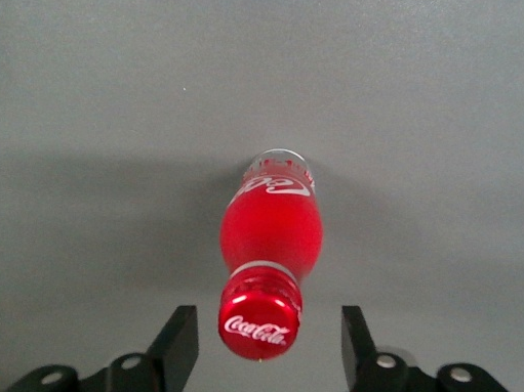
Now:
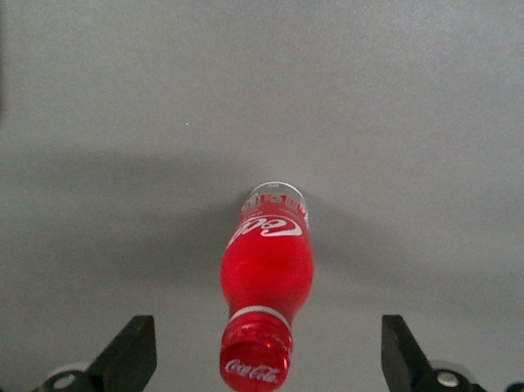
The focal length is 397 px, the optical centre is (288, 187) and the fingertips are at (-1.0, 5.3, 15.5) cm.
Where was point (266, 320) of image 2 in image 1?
[273, 274]
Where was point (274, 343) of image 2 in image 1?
[281, 299]
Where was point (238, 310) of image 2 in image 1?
[240, 265]
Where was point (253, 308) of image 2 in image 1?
[258, 263]
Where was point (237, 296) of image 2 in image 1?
[239, 252]
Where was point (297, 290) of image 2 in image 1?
[306, 248]
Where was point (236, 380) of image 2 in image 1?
[238, 340]
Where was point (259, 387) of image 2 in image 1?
[265, 350]
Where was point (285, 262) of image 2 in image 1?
[292, 219]
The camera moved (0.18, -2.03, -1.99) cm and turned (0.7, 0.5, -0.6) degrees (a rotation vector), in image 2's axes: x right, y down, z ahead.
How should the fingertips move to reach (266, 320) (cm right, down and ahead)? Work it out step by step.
Same point in image 1: (273, 274)
Lens distortion: small
Without the rotation = (273, 274) rotated by (-0.7, -0.5, 0.6) degrees = (269, 279)
Parallax in y = 279 − 320 = -41 px
Pixels from centre = 279 − 187 = 92 px
Depth = (focal length × move down − pixels from centre × move ahead) ÷ parallax = (397 × (-2.03) − 92 × (-1.99)) ÷ (-41) = (-805.91 − (-183.08)) ÷ (-41) = -622.83 ÷ (-41) = 15.2 cm
Right of the camera = (x − centre x) × depth ÷ focal length = (266 − 288) × 15.2 ÷ 397 = -0.8 cm
Down from the camera = (y − centre y) × depth ÷ focal length = (320 − 187) × 15.2 ÷ 397 = 5.1 cm
Offset = (right, down, depth) − fingertips = (-0.8, 5.1, 15.2) − (-1.0, 5.3, 15.5) = (0.2, -0.2, -0.3) cm
Between the fingers? yes
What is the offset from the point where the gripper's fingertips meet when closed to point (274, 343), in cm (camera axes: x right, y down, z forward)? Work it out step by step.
Same point in image 1: (281, 299)
Lens distortion: small
Without the rotation = (281, 299) rotated by (-0.7, -0.5, 0.6) degrees = (276, 304)
Parallax in y = 304 − 343 = -39 px
Pixels from centre = 304 − 187 = 117 px
Depth = (focal length × move down − pixels from centre × move ahead) ÷ parallax = (397 × (-2.03) − 117 × (-1.99)) ÷ (-39) = (-805.91 − (-232.83)) ÷ (-39) = -573.08 ÷ (-39) = 14.7 cm
Right of the camera = (x − centre x) × depth ÷ focal length = (274 − 288) × 14.7 ÷ 397 = -0.5 cm
Down from the camera = (y − centre y) × depth ÷ focal length = (343 − 187) × 14.7 ÷ 397 = 5.8 cm
Offset = (right, down, depth) − fingertips = (-0.5, 5.8, 14.7) − (-1.0, 5.3, 15.5) = (0.5, 0.5, -0.8) cm
Between the fingers? yes
